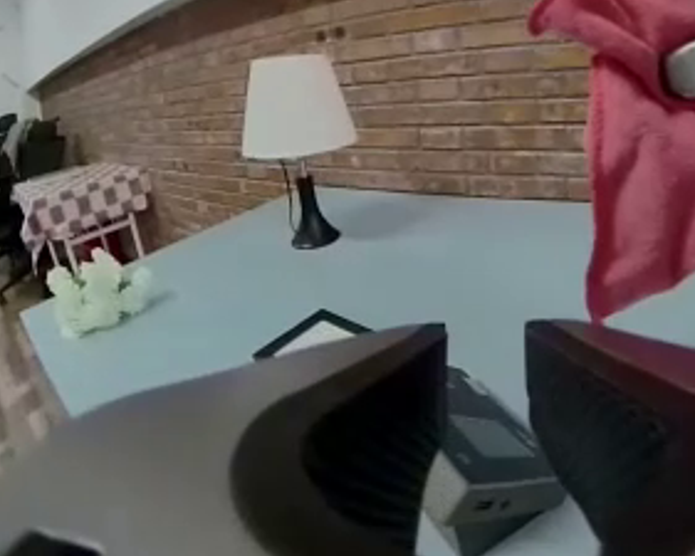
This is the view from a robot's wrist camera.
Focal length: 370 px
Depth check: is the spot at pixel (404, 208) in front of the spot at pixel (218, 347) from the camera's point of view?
no
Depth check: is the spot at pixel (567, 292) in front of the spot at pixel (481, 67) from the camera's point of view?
yes
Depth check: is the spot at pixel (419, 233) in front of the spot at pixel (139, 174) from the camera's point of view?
yes
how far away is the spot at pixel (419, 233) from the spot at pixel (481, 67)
380 millimeters
